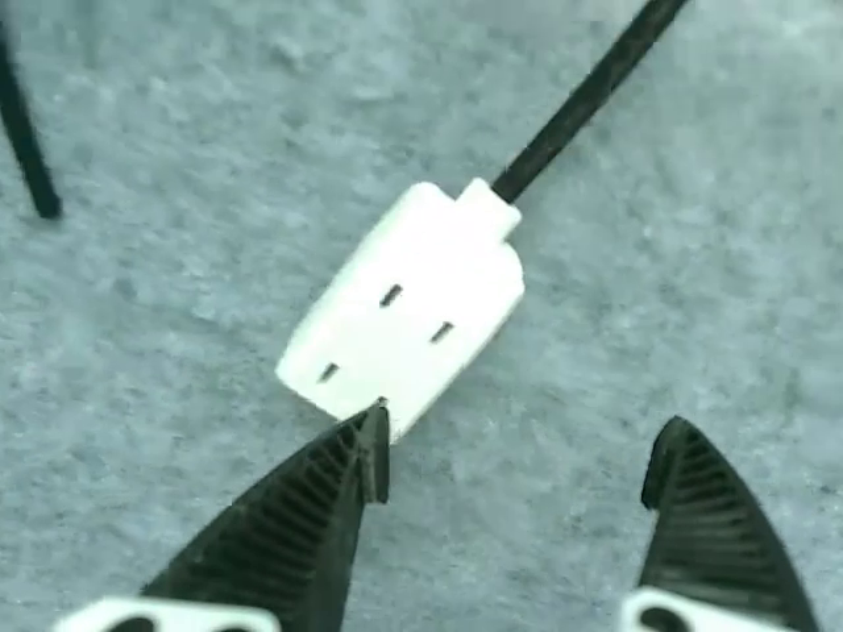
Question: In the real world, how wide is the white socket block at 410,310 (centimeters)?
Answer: Approximately 3 cm.

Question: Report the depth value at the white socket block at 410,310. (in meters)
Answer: Approximately 0.11 m.

